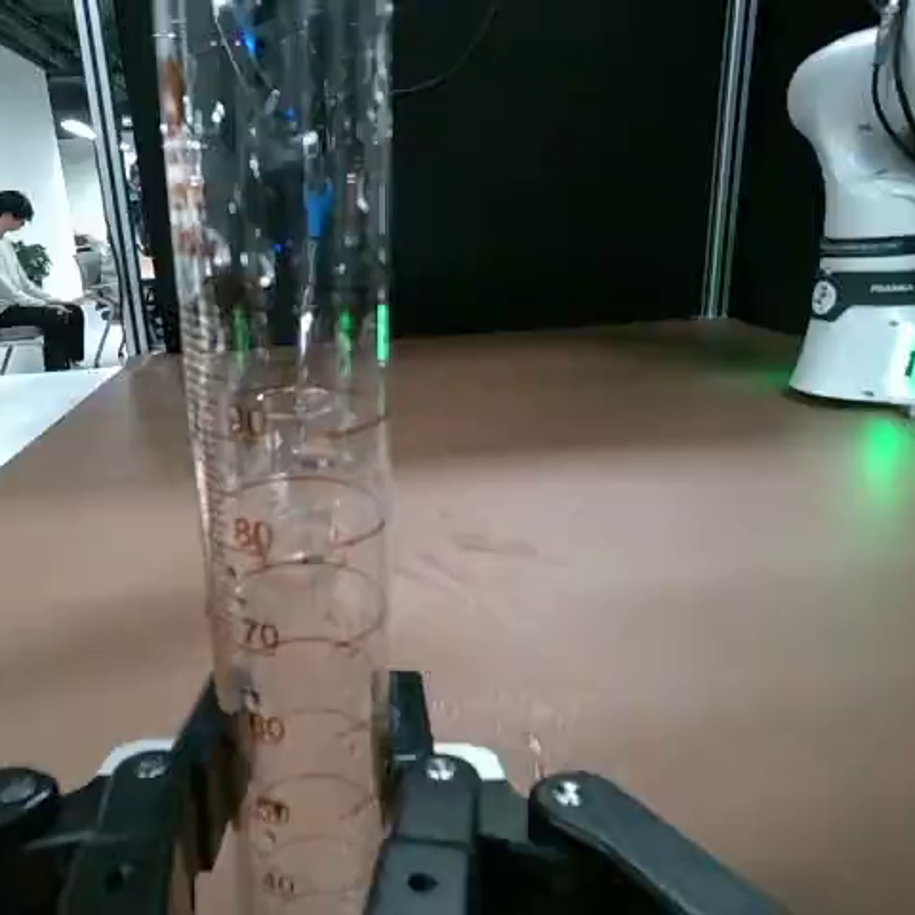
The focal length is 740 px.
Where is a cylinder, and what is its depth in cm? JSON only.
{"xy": [275, 105], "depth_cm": 8.8}
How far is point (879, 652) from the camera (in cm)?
39.9
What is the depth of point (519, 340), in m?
1.369
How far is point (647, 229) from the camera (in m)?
1.455
